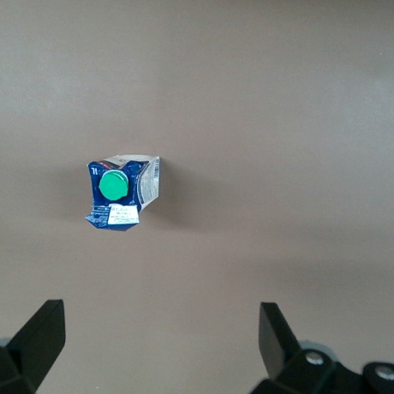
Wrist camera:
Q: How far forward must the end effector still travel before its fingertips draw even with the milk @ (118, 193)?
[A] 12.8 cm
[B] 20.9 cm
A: B
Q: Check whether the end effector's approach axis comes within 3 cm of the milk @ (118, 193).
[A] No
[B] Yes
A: A
